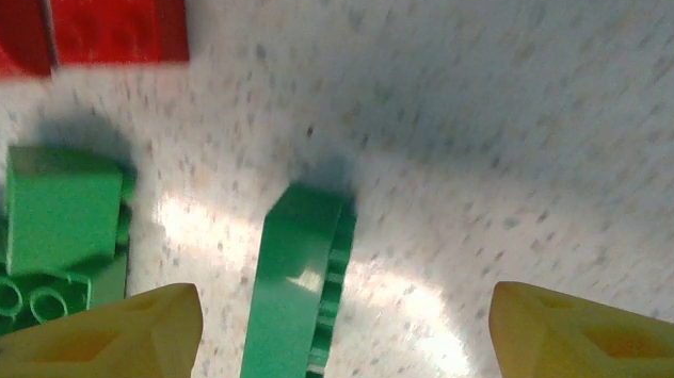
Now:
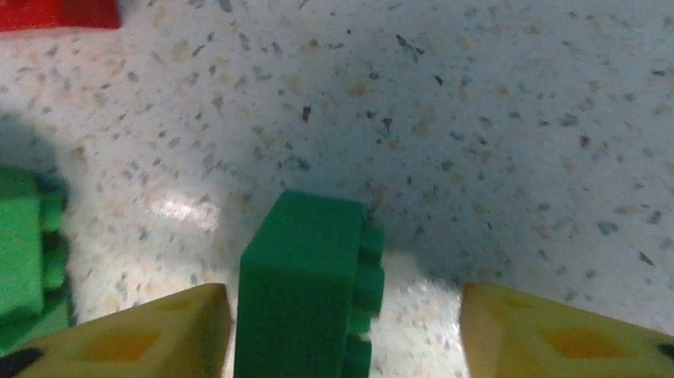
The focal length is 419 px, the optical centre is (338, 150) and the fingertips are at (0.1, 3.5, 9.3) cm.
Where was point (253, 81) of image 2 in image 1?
[275, 106]
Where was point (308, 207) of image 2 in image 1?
[304, 199]
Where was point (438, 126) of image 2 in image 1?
[401, 144]
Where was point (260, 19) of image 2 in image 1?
[284, 65]
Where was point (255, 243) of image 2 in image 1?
[265, 224]
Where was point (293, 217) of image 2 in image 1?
[293, 206]
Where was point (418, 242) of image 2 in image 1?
[381, 226]
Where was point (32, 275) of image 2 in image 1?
[110, 231]
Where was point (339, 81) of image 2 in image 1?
[334, 111]
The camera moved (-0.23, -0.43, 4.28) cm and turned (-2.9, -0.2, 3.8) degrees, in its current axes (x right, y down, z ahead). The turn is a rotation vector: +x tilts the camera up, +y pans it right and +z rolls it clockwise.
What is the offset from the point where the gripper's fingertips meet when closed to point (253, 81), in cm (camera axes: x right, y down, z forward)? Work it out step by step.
In image 1: (275, 106)
Lens distortion: small
Corrected for the turn = (275, 106) rotated by (2.9, 0.2, -3.8) degrees = (273, 89)
Disparity in x = 273 - 253 = 20 px
Pixels from centre = 273 - 338 = -65 px
Depth = (focal length * move right - pixels from centre * move ahead) / disparity = (419 * (-0.23) - (-65) * 4.28) / 20 = (-96.37 - (-278.2)) / 20 = 181.83 / 20 = 9.1 cm
Right of the camera = (x - centre x) * depth / focal length = (253 - 338) * 9.1 / 419 = -1.8 cm
Down from the camera = (y - centre y) * depth / focal length = (81 - 150) * 9.1 / 419 = -1.5 cm
From the fingertips = (right, down, depth) - fingertips = (-1.8, -1.5, 9.1) - (0.1, 3.5, 9.3) = (-1.9, -5.0, -0.2) cm
Would closing now pinch that exact spot? no
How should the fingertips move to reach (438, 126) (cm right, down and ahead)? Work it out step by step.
In image 1: (401, 144)
Lens distortion: small
Corrected for the turn = (401, 144) rotated by (2.9, 0.2, -3.8) degrees = (401, 119)
Disparity in x = 401 - 438 = -37 px
Pixels from centre = 401 - 338 = 63 px
Depth = (focal length * move right - pixels from centre * move ahead) / disparity = (419 * (-0.23) - 63 * 4.28) / (-37) = (-96.37 - 269.64) / (-37) = -366.01 / (-37) = 9.9 cm
Right of the camera = (x - centre x) * depth / focal length = (438 - 338) * 9.9 / 419 = 2.4 cm
Down from the camera = (y - centre y) * depth / focal length = (126 - 150) * 9.9 / 419 = -0.6 cm
From the fingertips = (right, down, depth) - fingertips = (2.4, -0.6, 9.9) - (0.1, 3.5, 9.3) = (2.3, -4.1, 0.6) cm
Would closing now pinch that exact spot? no
